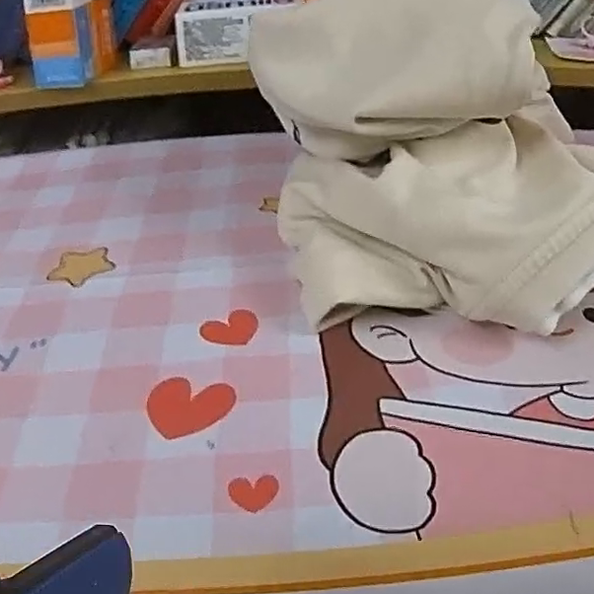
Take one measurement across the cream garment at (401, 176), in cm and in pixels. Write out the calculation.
Actual size ≈ 12.9 cm
Opposite edges: (292, 259), (543, 69)
Apparent size = √((543 − 292)² + (259 − 69)²) = 315 px
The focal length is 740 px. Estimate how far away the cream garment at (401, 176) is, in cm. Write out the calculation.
Depth = focal length × actual size ÷ apparent size = 740 × 12.9 ÷ 315 = 30.3 cm
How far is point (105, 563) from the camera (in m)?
0.119
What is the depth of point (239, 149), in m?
0.435
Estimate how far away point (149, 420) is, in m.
0.259
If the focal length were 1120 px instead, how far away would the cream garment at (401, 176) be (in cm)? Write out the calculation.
Depth = focal length × actual size ÷ apparent size = 1120 × 12.9 ÷ 315 = 45.9 cm
